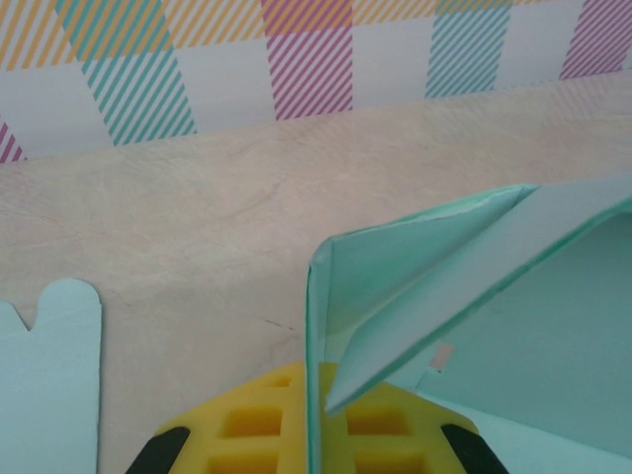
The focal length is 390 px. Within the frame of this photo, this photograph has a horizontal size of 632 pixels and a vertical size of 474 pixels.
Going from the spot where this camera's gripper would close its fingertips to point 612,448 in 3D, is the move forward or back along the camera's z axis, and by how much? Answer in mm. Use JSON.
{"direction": "forward", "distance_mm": 20}

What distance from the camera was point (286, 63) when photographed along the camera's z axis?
0.392 m

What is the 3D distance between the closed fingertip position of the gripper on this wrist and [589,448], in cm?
8.9

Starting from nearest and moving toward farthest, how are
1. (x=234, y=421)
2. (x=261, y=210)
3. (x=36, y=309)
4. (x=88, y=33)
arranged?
(x=234, y=421) → (x=36, y=309) → (x=261, y=210) → (x=88, y=33)

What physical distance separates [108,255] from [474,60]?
42.0cm

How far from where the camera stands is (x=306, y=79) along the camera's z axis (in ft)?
1.331

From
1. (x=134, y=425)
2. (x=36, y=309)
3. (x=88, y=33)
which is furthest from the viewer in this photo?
(x=88, y=33)

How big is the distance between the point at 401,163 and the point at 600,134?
0.189 meters

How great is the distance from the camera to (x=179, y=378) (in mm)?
197

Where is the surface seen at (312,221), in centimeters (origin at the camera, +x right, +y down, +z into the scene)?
(0.2, -1.2, 28.3)

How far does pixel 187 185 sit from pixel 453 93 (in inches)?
12.72

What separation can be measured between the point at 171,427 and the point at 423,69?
447mm

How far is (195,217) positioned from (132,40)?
189 millimetres

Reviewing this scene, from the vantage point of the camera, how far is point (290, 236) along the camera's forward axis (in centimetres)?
27.3

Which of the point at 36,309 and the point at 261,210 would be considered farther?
the point at 261,210

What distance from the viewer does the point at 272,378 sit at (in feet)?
0.267

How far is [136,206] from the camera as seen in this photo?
311 mm

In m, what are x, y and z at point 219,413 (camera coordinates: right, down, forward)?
(-0.016, 0.031, 0.068)

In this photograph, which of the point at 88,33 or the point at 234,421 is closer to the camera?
the point at 234,421

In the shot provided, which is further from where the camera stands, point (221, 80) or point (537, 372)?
point (221, 80)

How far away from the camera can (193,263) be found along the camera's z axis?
259 millimetres

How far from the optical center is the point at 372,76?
0.419 meters

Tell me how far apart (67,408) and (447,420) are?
0.193m

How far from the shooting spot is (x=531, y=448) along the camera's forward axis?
0.115 meters

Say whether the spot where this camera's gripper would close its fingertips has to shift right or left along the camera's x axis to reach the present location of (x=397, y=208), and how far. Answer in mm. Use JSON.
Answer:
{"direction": "right", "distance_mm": 64}

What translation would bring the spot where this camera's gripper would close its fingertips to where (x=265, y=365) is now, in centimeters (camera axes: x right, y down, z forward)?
(-2.4, 3.1, 10.7)

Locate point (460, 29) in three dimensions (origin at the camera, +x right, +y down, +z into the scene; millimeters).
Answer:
(159, -221, 407)
